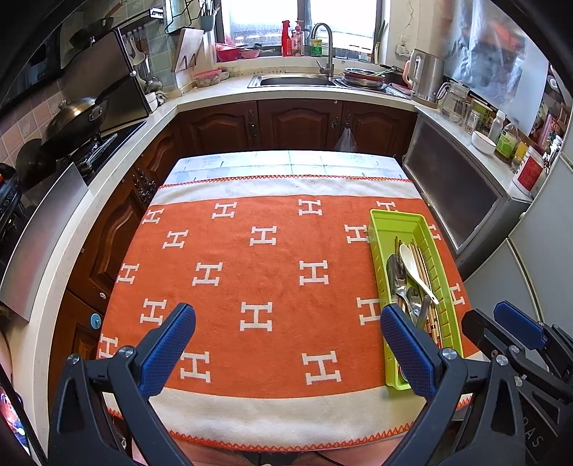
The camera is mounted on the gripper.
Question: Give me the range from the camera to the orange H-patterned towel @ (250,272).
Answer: It's 35.1 cm away.

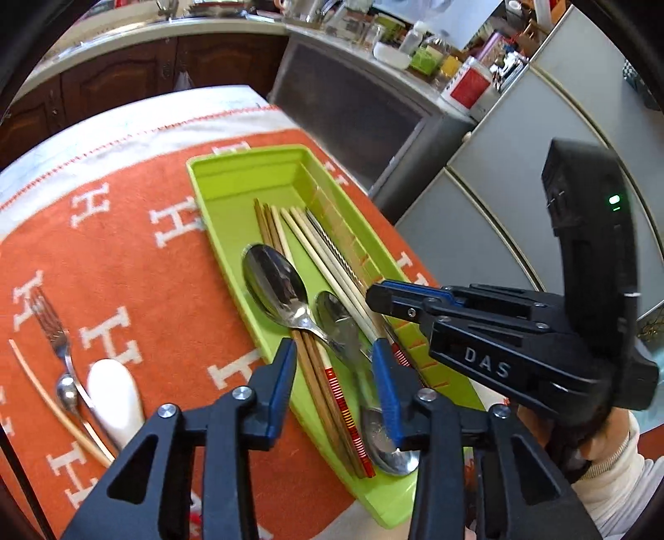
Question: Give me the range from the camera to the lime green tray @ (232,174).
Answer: It's 20.4 cm away.

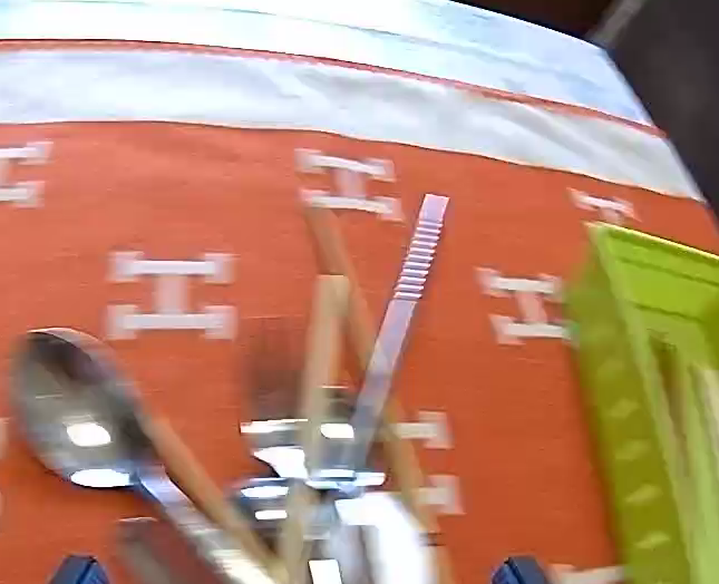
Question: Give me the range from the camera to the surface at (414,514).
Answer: It's 24.7 cm away.

